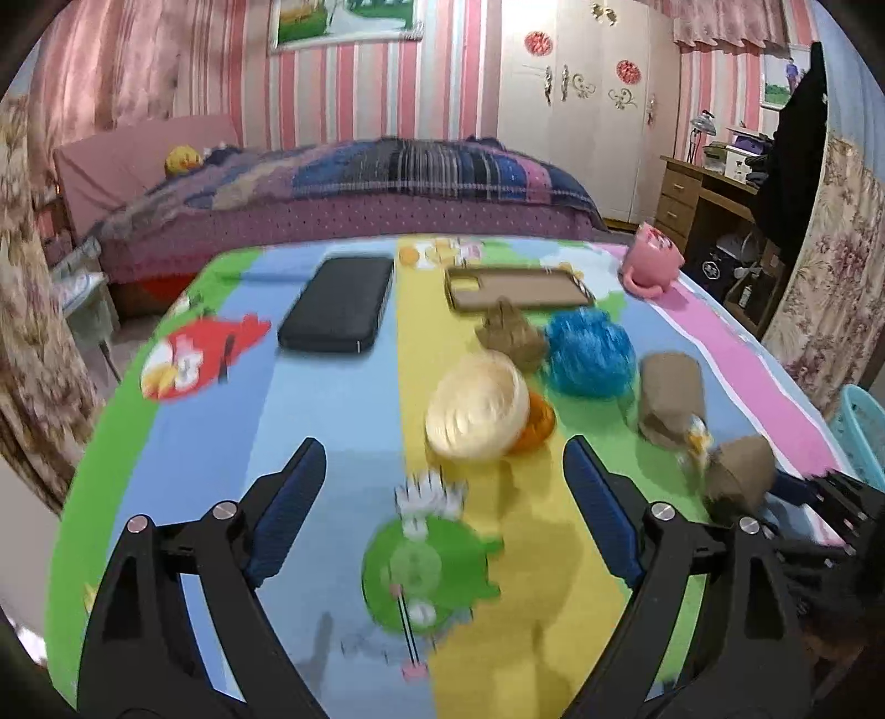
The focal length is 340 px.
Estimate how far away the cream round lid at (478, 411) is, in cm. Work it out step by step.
Actual span ≈ 6.3 cm
Edge pixels: (467, 462), (491, 351)
Span in pixels = √((491 - 467)² + (462 - 351)²) = 114 px
Distance from the camera = focal length × actual span / span in pixels = 340 × 6.3 / 114 = 18.8 cm
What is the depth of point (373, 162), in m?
1.01
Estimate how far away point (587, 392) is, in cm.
21.5
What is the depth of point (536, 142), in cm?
206.1
